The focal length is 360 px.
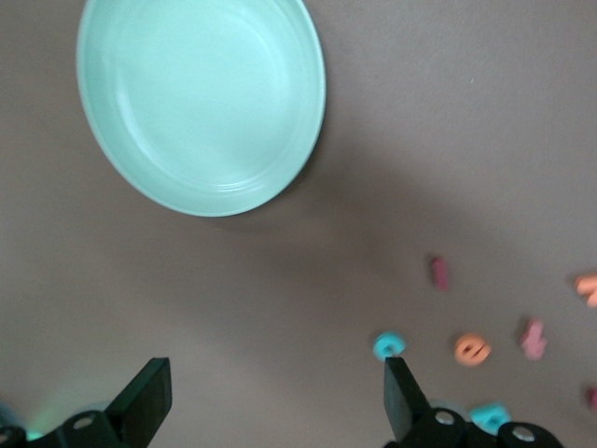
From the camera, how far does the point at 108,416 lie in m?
0.111

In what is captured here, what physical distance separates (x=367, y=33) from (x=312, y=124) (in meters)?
0.075

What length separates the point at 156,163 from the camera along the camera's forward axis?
12.17 inches

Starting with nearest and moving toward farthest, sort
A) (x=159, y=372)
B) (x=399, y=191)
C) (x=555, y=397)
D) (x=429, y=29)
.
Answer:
(x=159, y=372) < (x=429, y=29) < (x=399, y=191) < (x=555, y=397)

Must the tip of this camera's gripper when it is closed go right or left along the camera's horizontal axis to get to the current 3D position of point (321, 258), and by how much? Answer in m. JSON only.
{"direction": "right", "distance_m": 0.028}

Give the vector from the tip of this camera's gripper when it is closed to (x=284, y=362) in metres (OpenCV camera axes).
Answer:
(-0.006, 0.074, 0.202)

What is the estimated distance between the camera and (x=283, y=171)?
0.282m

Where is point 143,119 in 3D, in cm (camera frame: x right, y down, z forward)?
(-13.3, -9.1, 30.2)

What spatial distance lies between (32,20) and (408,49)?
30.8cm

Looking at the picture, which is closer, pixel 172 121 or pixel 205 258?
pixel 172 121

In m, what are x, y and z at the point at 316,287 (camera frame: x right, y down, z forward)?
(0.014, 0.054, 0.331)

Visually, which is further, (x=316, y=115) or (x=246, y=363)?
(x=246, y=363)

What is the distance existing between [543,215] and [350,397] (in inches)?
9.59

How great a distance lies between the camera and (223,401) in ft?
1.309

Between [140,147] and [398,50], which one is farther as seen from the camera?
[140,147]

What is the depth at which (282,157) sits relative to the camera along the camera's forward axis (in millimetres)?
285

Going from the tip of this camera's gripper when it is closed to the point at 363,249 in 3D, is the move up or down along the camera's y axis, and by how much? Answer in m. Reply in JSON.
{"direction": "up", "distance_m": 0.044}

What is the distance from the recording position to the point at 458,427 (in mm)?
99

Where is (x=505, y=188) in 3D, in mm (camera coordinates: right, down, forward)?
(155, -30, 273)

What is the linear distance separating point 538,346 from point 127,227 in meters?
0.386

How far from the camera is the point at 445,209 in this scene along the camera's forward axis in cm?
28.7

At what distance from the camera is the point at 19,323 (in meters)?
0.420

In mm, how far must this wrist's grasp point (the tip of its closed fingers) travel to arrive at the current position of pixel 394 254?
173

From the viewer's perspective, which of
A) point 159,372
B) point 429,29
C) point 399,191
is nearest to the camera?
point 159,372

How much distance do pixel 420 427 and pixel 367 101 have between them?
9.01 inches

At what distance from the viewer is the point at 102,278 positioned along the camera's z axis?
37.5 centimetres

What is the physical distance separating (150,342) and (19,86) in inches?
10.84
